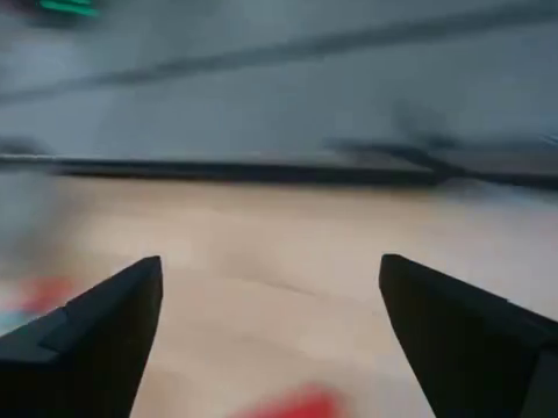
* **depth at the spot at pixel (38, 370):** 5 centimeters
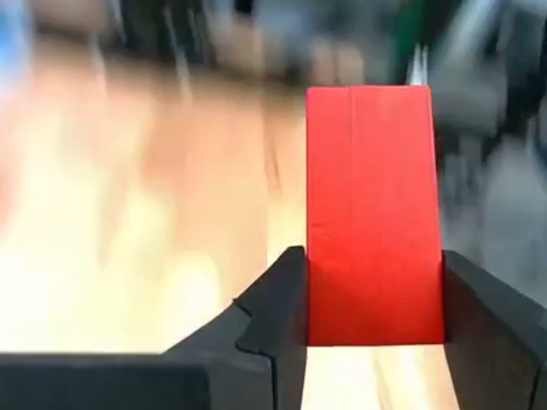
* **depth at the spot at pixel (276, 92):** 74 centimeters
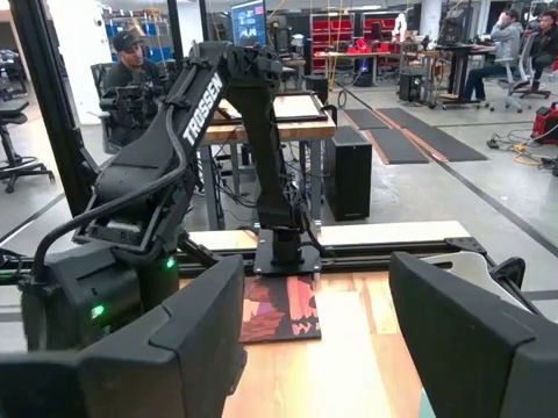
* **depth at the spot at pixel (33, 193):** 340 centimeters
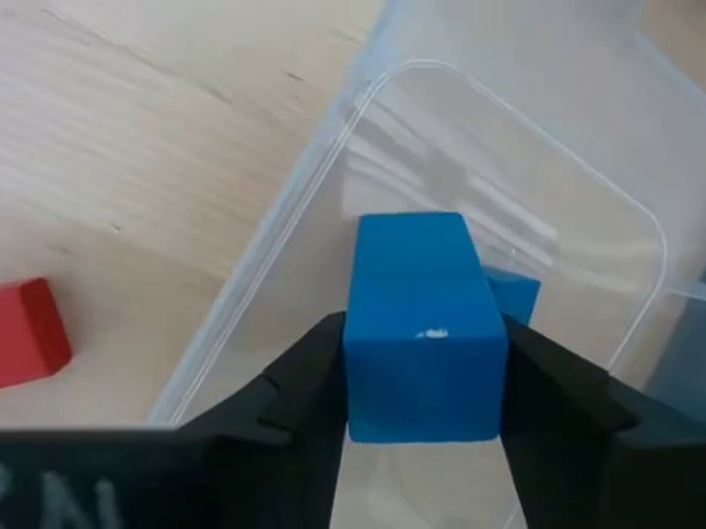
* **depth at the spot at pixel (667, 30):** 15 centimeters
